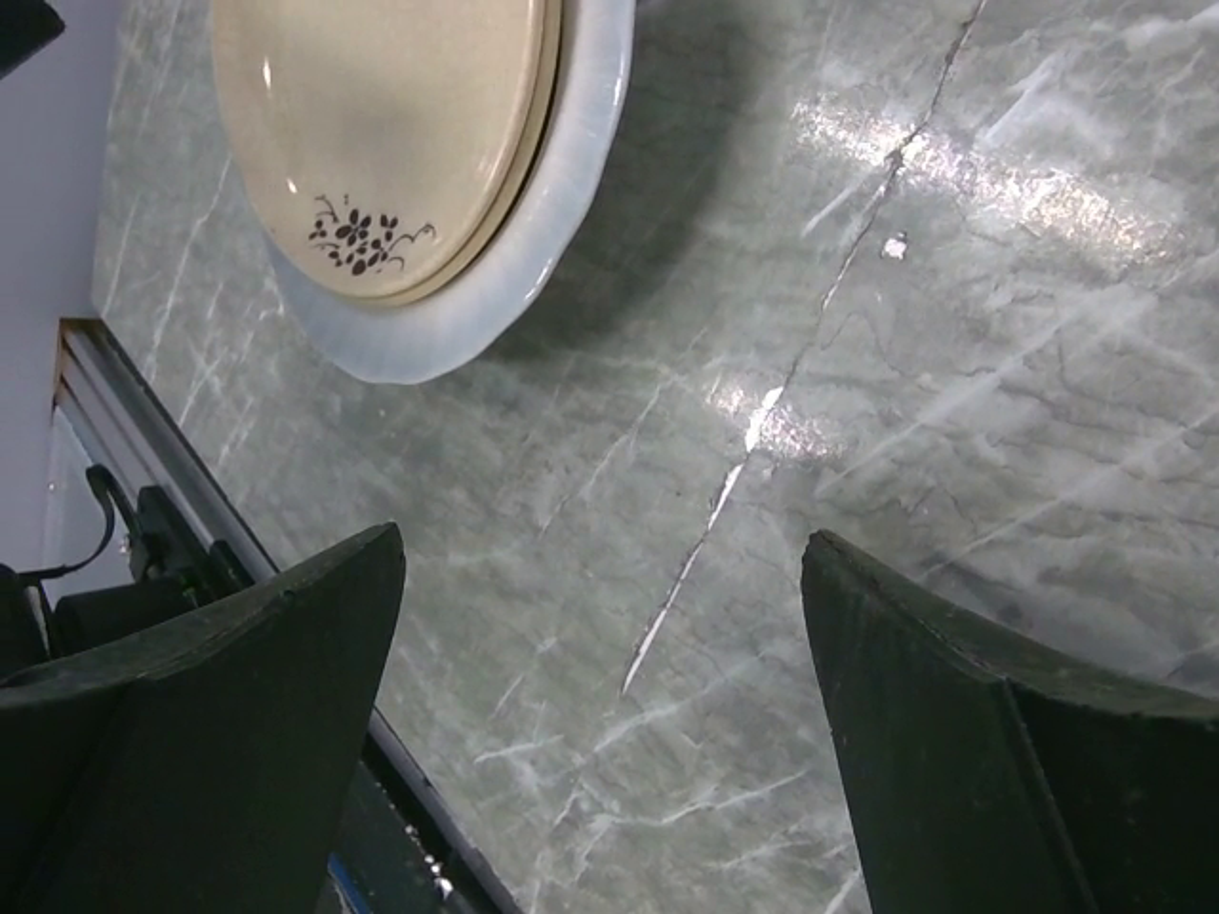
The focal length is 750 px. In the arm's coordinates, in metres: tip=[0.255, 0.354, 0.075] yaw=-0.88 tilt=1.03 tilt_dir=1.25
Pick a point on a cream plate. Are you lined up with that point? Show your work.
Cream plate: at (374, 115)
Where the gripper would land if lowered vertically: (759, 513)
Error right in the picture ≈ -0.116 m
Error up in the picture ≈ 0.118 m
Picture right, in the arm's axes = (cos(yaw), sin(yaw)) = (cos(-0.88), sin(-0.88)) = (0.637, -0.771)
Picture up, in the arm's axes = (-sin(yaw), cos(yaw)) = (0.771, 0.637)
Move = error right · picture right + error up · picture up = -0.116 · (0.637, -0.771) + 0.118 · (0.771, 0.637) = (0.017, 0.165) m
Target = tip + move = (0.255, 0.354) + (0.017, 0.165) = (0.272, 0.519) m
Length of the move = √(0.017² + 0.165²) = 0.166 m
Lined up (within 0.02 m)? 0.166 ≥ 0.02, so no
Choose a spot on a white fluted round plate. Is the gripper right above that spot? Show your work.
White fluted round plate: at (412, 343)
Where the gripper would land if lowered vertically: (759, 513)
Error right in the picture ≈ -0.095 m
Error up in the picture ≈ 0.046 m
Picture right, in the arm's axes = (cos(yaw), sin(yaw)) = (cos(-0.88), sin(-0.88)) = (0.637, -0.771)
Picture up, in the arm's axes = (-sin(yaw), cos(yaw)) = (0.771, 0.637)
Move = error right · picture right + error up · picture up = -0.095 · (0.637, -0.771) + 0.046 · (0.771, 0.637) = (-0.025, 0.103) m
Target = tip + move = (0.255, 0.354) + (-0.025, 0.103) = (0.230, 0.457) m
Length of the move = √((-0.025)² + 0.103²) = 0.106 m
Lined up (within 0.02 m)? 0.106 ≥ 0.02, so no
